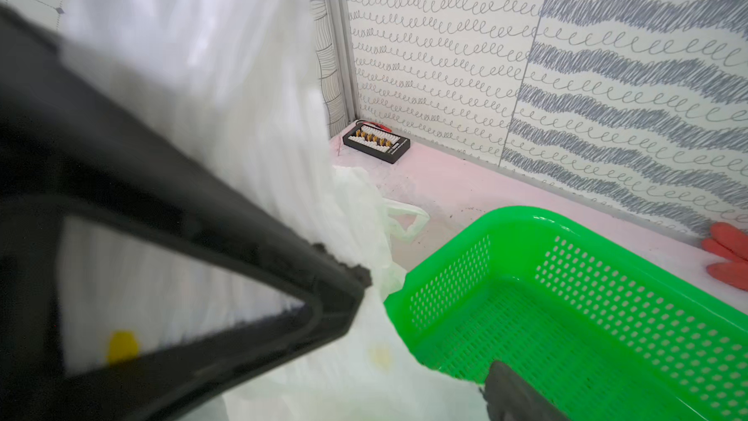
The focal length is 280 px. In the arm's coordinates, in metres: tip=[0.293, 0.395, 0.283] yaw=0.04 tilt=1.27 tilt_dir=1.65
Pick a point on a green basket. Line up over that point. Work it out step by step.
Green basket: pixel (530, 294)
Where the gripper would land: (346, 379)
Error right in the picture: about 0.208 m
Error up in the picture: about 0.168 m
Picture right, in the arm's axes = (cos(yaw), sin(yaw)) = (cos(0.04), sin(0.04)) = (0.999, 0.040)
Picture up, in the arm's axes = (-sin(yaw), cos(yaw)) = (-0.040, 0.999)
Move = error right * picture right + error up * picture up = 0.208 * (0.999, 0.040) + 0.168 * (-0.040, 0.999) = (0.201, 0.176) m
New position = tip + move = (0.293, 0.395) + (0.201, 0.176) = (0.494, 0.571) m
Distance to move = sqrt(0.201^2 + 0.176^2) = 0.267 m
Lined up to begin with (within 0.02 m)? 0.267 >= 0.02, so no
